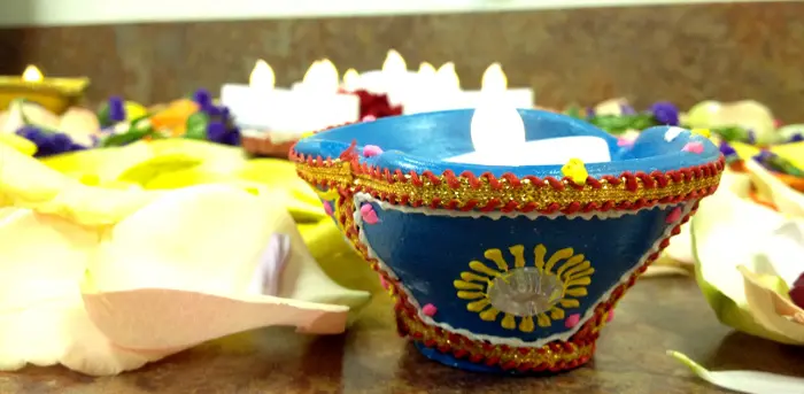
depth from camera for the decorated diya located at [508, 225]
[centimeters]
The camera is 25.9 centimeters from the decorated diya located at [508, 225].
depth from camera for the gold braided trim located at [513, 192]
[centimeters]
The camera is 24.9 centimeters from the gold braided trim located at [513, 192].
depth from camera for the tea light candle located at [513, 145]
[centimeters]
The camera is 28.5 centimeters from the tea light candle located at [513, 145].
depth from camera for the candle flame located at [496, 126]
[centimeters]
The camera is 28.4 centimeters from the candle flame located at [496, 126].
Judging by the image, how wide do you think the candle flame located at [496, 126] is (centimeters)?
Probably around 1.3 centimeters.
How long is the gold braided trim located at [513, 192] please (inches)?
Estimated 3.3 inches.
